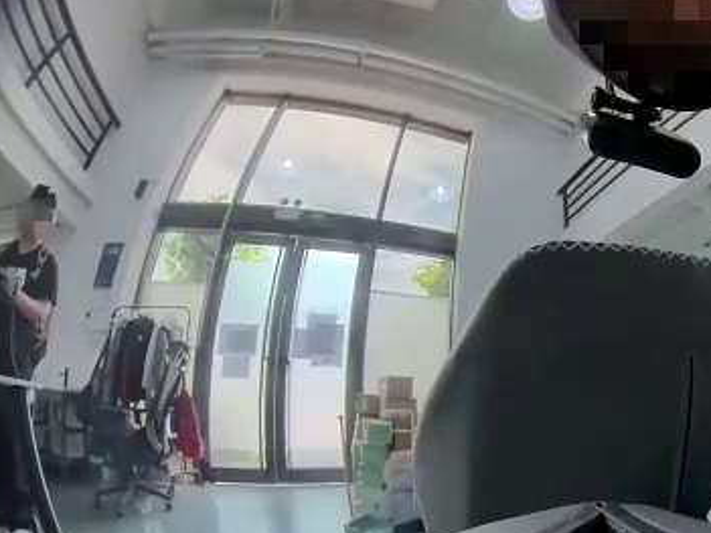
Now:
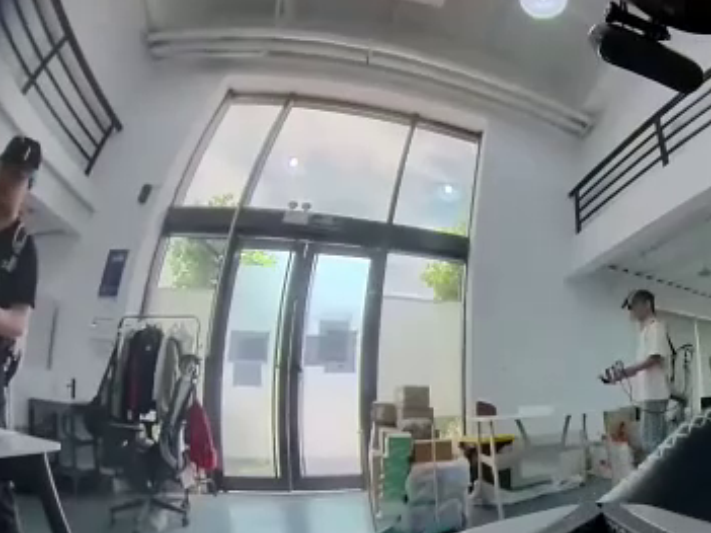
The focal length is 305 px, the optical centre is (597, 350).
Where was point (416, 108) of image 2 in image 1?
[407, 109]
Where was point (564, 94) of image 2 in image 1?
[552, 94]
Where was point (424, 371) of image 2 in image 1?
[409, 364]
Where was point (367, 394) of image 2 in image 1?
[353, 386]
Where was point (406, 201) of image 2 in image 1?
[395, 199]
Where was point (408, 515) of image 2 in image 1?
[386, 503]
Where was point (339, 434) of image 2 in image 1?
[324, 426]
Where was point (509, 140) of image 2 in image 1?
[498, 139]
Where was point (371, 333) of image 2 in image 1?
[359, 327]
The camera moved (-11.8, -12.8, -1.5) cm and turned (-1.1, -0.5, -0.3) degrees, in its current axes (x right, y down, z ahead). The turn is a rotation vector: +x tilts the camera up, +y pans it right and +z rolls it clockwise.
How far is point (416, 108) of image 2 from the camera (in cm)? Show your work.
In image 1: (407, 109)
Lens distortion: too large to triangulate
Depth by eye ≈ 294.8 cm
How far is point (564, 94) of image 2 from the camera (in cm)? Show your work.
In image 1: (552, 94)
Lens distortion: too large to triangulate
Depth by eye ≈ 372.3 cm
